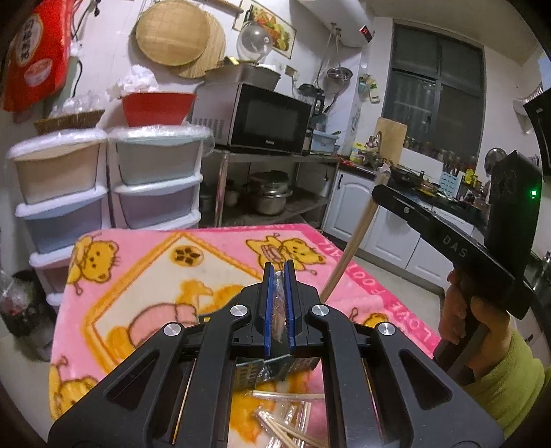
distance camera to the surface at [309, 319] (cm)	8
the surface at [272, 50]–the surface at [374, 249] distance (cm)	174
the surface at [106, 286] depth (from camera) (cm)	34
d(the surface at [183, 62], the surface at [309, 319]) (cm)	107
greater camera distance (the surface at [419, 296], the surface at [183, 62])	surface at [419, 296]
lens-to-surface at [272, 50] distance (cm)	110
measured depth of the surface at [301, 361] (cm)	26
measured depth of the surface at [374, 249] (cm)	166
